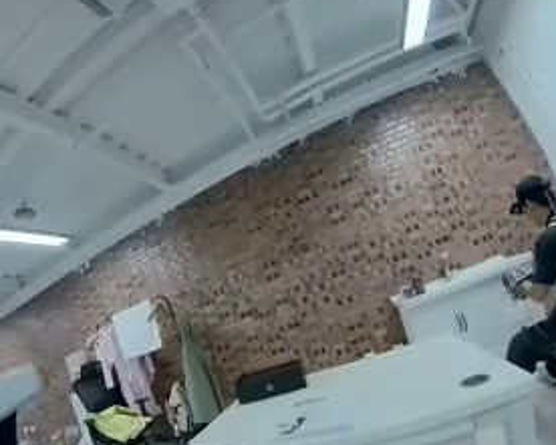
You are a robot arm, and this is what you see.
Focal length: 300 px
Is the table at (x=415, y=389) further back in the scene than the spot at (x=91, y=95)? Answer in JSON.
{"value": false}

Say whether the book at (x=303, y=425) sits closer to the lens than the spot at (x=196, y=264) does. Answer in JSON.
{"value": true}

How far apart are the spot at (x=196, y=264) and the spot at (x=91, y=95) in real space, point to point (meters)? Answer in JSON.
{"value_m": 1.800}

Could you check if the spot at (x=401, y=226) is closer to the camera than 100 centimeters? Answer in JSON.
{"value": false}

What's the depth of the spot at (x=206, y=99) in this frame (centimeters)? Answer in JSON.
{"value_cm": 259.0}

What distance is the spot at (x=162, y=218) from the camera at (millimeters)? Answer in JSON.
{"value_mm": 3171}

